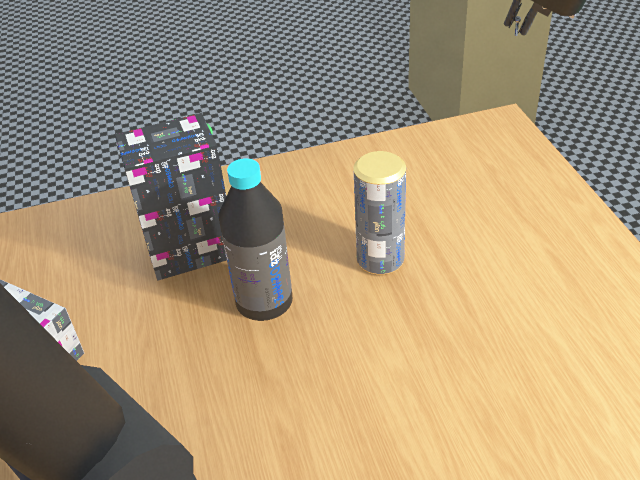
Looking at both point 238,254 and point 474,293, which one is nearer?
point 238,254

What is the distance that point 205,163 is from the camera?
777 mm

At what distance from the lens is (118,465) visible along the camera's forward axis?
0.499 meters

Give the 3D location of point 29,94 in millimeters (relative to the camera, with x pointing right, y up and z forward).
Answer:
(-1000, 501, 2631)

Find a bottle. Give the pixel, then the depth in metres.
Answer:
(255, 244), 0.728 metres

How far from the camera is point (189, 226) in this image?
32.31 inches

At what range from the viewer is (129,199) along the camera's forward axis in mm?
965

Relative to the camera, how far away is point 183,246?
835mm

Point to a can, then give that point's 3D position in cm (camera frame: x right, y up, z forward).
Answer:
(380, 211), at (6.1, 2.9, 77.4)

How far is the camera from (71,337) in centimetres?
75.6

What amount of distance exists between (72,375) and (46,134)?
2.141 m

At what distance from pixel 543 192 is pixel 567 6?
327 millimetres

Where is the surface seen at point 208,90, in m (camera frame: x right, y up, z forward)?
(-0.376, 0.505, 2.580)

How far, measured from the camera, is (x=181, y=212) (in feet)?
2.642

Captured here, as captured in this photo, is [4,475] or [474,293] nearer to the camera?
[4,475]

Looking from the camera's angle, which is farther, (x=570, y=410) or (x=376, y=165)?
(x=376, y=165)

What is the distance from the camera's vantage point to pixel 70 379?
465 mm

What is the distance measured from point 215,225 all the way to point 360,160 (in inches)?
7.00

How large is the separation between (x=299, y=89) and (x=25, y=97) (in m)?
0.943
